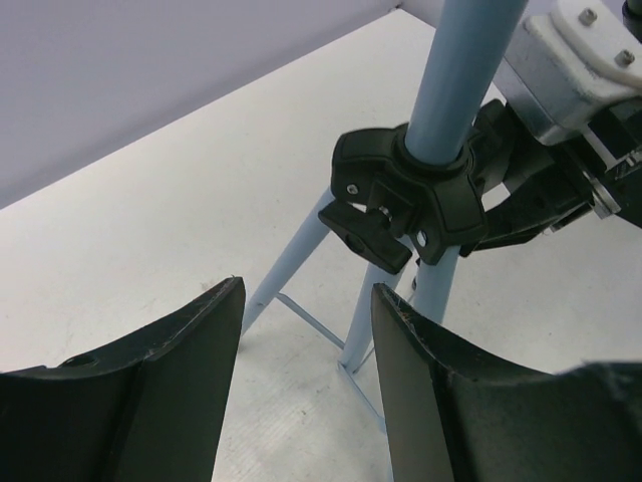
**Say the depth of the spot at column 597, row 416. (Unit: centimeters)**
3.3 cm, roughly.

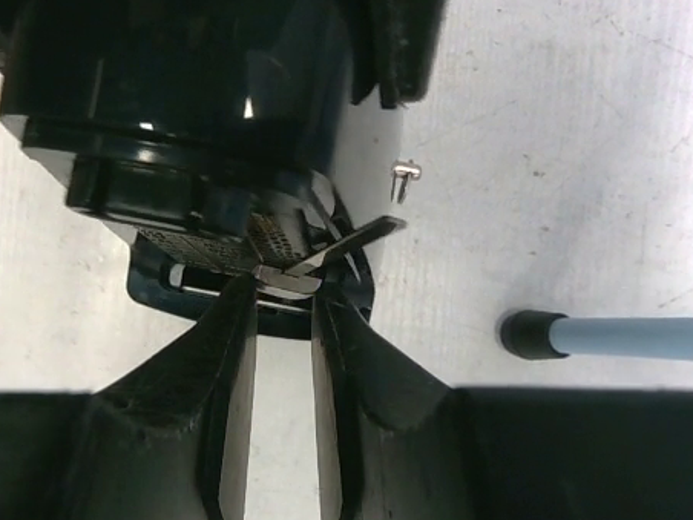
**Say the depth of the spot at column 687, row 26. (Unit: centimeters)**
26.6 cm, roughly.

